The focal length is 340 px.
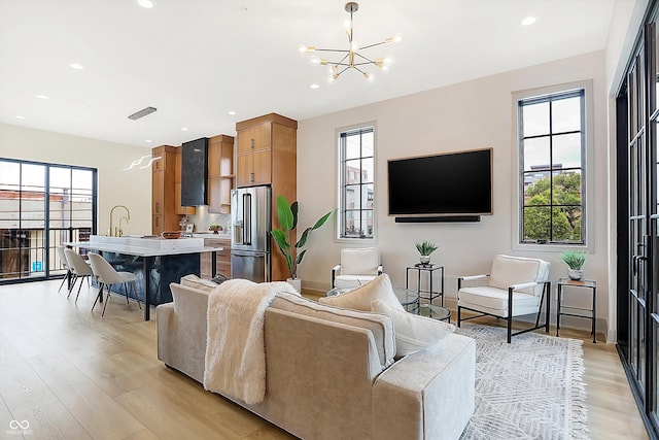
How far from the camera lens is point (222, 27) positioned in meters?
3.12

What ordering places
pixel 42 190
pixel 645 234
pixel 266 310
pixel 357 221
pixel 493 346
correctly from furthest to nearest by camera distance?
pixel 42 190
pixel 357 221
pixel 493 346
pixel 645 234
pixel 266 310

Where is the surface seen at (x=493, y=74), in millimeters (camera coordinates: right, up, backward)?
(1980, 1750, -4137)

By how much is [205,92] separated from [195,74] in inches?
23.0

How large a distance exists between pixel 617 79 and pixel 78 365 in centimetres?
506

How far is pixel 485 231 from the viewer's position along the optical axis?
422 centimetres

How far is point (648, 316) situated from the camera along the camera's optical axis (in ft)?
6.57

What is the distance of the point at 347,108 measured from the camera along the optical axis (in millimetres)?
5410

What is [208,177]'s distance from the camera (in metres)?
7.21

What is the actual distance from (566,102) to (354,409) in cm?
407

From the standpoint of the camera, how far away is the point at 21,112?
5547 mm

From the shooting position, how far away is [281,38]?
3.33 meters

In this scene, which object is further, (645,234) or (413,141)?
(413,141)

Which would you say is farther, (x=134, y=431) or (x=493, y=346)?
(x=493, y=346)

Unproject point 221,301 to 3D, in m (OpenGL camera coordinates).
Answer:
(-0.63, -0.48, -2.01)

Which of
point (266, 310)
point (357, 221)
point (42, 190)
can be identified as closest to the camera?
point (266, 310)

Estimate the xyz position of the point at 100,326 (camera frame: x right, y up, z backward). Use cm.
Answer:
(-251, -116, -376)

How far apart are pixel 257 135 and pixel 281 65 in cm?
210

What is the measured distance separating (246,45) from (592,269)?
424 cm

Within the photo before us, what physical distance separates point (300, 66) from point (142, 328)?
3.40 metres

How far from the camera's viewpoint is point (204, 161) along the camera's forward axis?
23.7 feet

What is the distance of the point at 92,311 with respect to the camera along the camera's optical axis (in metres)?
4.34

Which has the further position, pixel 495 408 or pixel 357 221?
pixel 357 221
